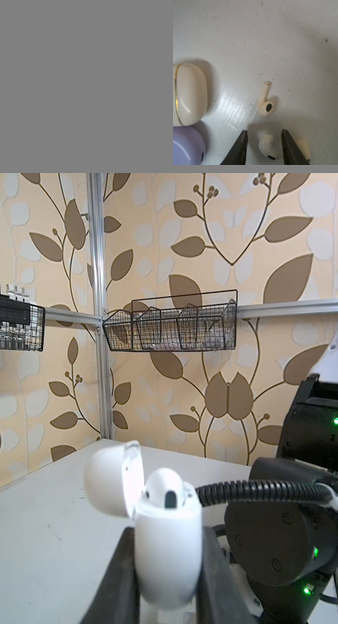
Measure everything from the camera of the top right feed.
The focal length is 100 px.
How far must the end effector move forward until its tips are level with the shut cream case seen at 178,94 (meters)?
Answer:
0.006 m
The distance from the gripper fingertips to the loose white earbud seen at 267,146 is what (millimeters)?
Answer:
13 mm
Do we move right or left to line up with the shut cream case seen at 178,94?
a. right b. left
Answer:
b
